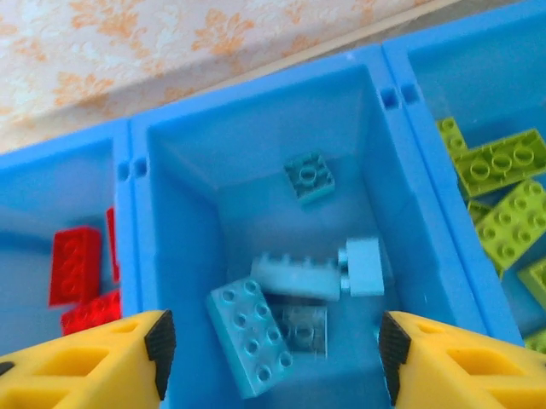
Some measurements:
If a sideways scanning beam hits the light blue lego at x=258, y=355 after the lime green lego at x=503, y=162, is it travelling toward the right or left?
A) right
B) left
B
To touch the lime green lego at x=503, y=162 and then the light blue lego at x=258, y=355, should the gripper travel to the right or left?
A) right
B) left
B
